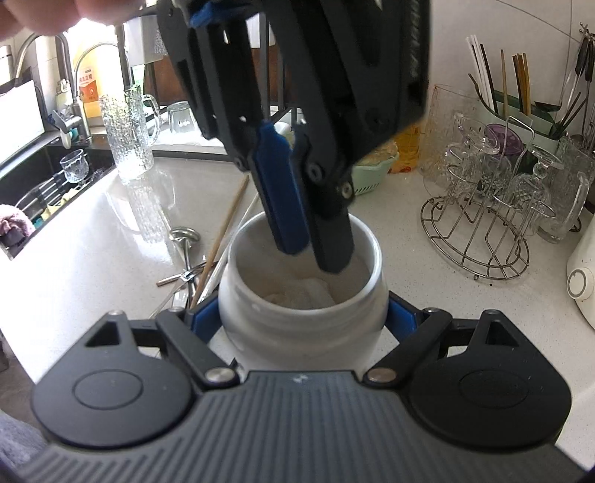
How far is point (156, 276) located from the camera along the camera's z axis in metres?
0.26

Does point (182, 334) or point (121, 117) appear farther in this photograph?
point (121, 117)

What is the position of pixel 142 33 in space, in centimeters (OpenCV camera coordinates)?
(-27.9, -34.1, 33.0)

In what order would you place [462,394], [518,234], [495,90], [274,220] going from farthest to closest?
1. [495,90]
2. [518,234]
3. [274,220]
4. [462,394]

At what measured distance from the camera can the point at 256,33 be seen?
31.4cm

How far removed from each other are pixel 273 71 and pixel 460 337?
468 millimetres

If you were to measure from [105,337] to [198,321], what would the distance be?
0.122 feet

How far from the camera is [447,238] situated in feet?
1.02

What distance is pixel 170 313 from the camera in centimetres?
8.2

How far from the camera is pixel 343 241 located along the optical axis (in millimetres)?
102

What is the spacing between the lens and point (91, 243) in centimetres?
29.6

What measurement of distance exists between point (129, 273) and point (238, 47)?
26.8cm

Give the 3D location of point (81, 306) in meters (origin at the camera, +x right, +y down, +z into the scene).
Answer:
(-0.240, 0.086, 0.221)

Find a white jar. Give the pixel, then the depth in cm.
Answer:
(298, 327), 8.5 cm

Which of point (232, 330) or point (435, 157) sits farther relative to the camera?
point (435, 157)

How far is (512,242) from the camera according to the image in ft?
1.00

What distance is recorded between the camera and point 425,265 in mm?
282

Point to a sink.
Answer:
(45,178)

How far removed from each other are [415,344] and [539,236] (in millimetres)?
432
